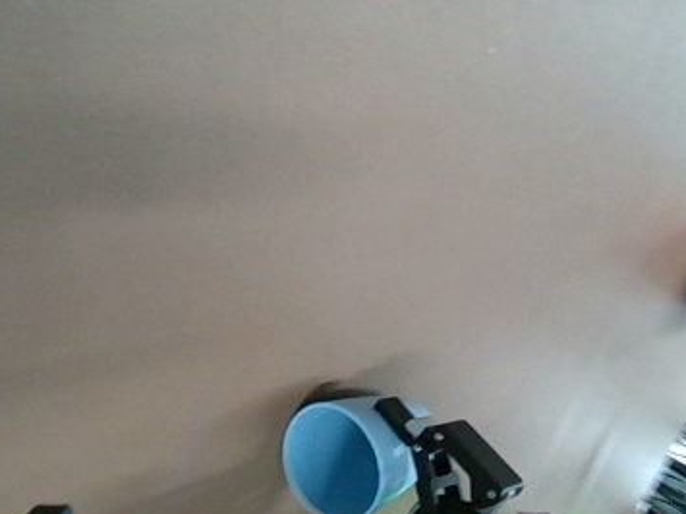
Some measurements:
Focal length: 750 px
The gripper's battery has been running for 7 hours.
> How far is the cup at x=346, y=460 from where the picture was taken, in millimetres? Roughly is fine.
515
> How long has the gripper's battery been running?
The gripper's battery has been running for 7 hours.
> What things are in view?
A light blue cup, black gripper parts, a plain brownish-grey surface, and blurry objects at the right edge are in view.
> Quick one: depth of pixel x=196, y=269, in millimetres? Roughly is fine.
381
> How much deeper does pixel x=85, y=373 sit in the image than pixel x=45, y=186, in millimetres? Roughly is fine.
58
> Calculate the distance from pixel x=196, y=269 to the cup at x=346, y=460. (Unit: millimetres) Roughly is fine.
205
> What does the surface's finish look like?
Plain, with soft shadows
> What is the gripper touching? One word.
Cup
